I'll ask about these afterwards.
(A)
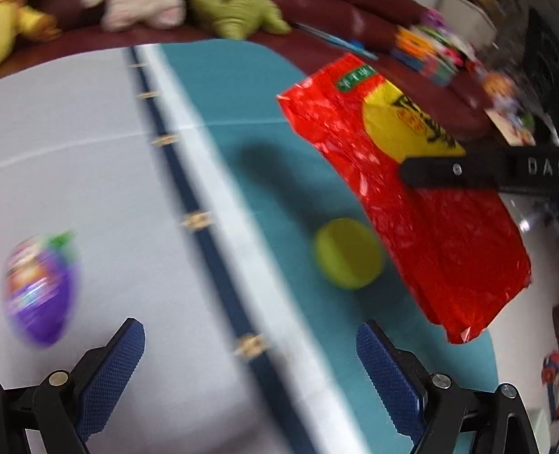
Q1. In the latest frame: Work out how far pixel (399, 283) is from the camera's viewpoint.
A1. 212 mm.

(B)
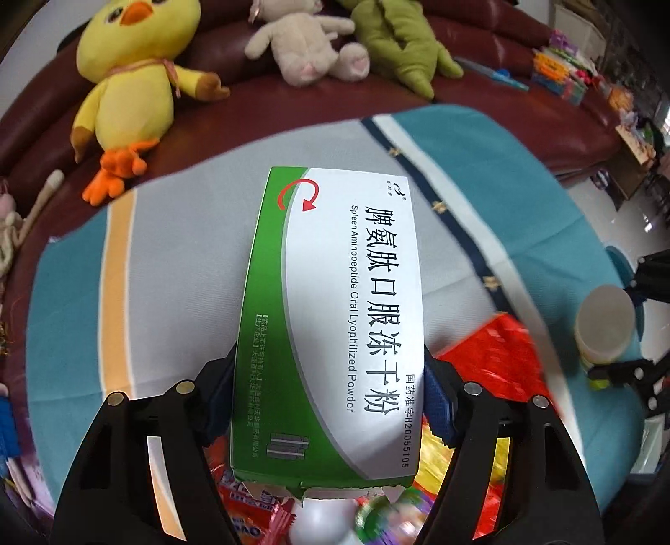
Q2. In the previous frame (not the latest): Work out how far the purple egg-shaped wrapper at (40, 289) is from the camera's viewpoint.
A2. 101 mm.

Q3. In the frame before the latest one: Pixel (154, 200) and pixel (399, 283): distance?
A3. 201 mm.

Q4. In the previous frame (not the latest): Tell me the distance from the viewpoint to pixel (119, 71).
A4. 266 mm.

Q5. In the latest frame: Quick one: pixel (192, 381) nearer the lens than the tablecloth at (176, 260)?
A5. Yep.

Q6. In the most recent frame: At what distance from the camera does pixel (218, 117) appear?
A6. 416 mm.

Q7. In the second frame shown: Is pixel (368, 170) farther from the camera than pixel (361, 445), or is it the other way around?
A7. Pixel (368, 170).

